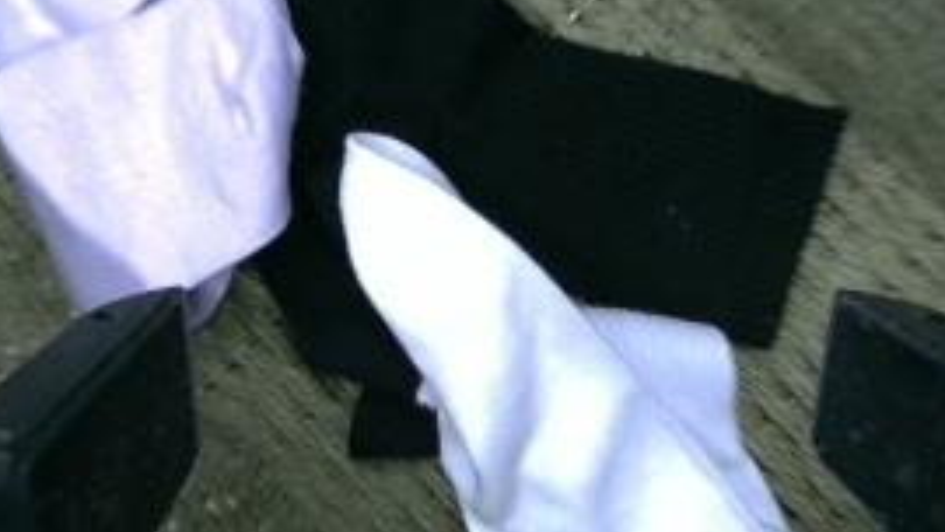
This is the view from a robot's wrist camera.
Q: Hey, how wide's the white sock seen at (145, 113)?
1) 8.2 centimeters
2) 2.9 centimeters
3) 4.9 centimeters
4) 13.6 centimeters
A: 1)
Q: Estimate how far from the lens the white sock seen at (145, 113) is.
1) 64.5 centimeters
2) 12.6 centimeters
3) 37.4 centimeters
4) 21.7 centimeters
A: 4)
